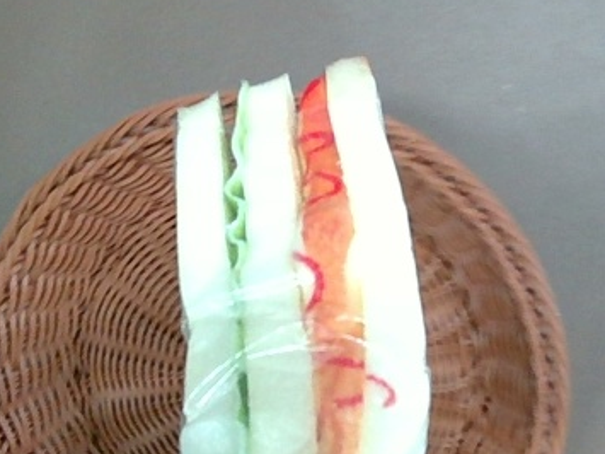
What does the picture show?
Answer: A layered sandwich, apparently a toy or fake one, in clear wrap sits in a brown woven basket.
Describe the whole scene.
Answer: A brown woven basket rests on a plain grey surface. In it stands a sandwich in clear wrapping, with white bread-like layers, a wavy green layer and an orange layer with red curved marks. The bottom of the view cuts off both the basket and the sandwich.
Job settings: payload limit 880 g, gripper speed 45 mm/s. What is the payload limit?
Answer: 880 g
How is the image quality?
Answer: Bright, slightly soft, with overexposed whites
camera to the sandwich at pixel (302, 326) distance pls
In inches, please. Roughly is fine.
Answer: 5 inches
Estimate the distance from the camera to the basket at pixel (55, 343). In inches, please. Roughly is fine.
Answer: 14 inches
